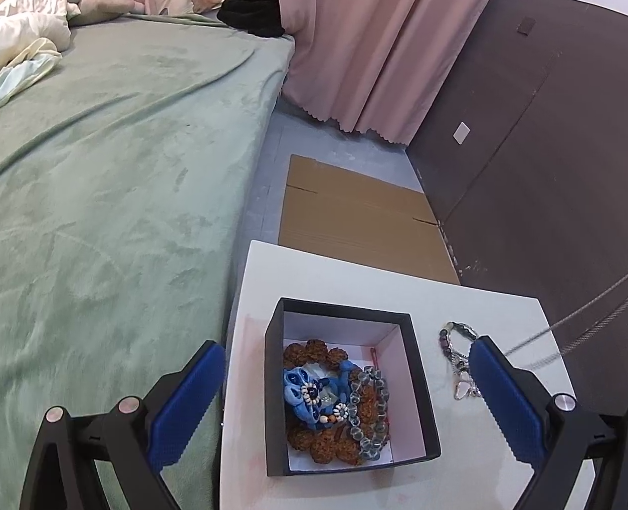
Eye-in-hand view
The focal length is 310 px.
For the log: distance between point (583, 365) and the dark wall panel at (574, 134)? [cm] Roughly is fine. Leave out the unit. 68
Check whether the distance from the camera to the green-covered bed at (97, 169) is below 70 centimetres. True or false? True.
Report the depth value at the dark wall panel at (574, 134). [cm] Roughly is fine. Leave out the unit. 63
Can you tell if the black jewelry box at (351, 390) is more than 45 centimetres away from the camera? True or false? False.
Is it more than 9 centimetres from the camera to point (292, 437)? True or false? True.
